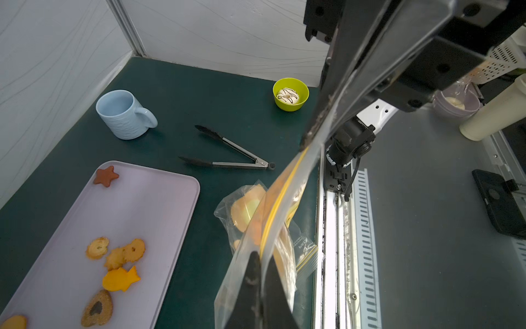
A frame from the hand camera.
forward reach from the jaw tips to the pale purple tray at (x=143, y=208): 11 inches.
left or right from the fingertips to the pale purple tray at (x=143, y=208): Left.
